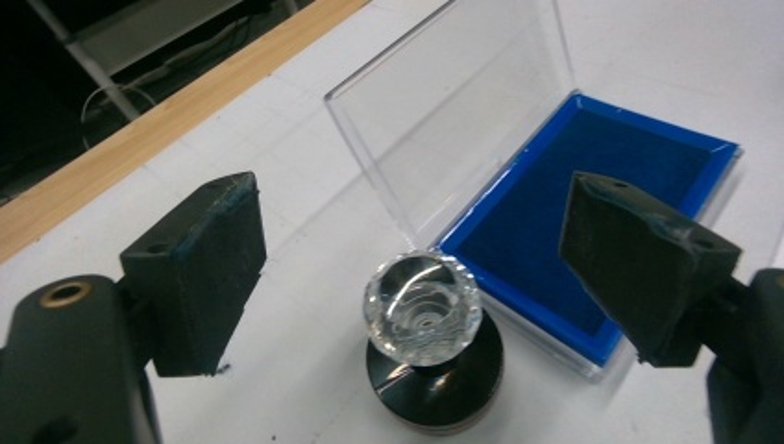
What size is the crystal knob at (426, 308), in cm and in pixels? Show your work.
True size ≈ 3.3 cm
Edges: (365, 308), (481, 308)
Size in pixels = 481 − 365 = 116 px
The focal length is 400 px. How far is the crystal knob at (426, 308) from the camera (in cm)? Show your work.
Depth = focal length × true size ÷ size in pixels = 400 × 3.3 ÷ 116 = 11.4 cm
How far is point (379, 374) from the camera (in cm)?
14.9
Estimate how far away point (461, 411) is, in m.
0.139
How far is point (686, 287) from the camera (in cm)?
6.9
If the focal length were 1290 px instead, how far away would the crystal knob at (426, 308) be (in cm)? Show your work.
Depth = focal length × true size ÷ size in pixels = 1290 × 3.3 ÷ 116 = 36.7 cm
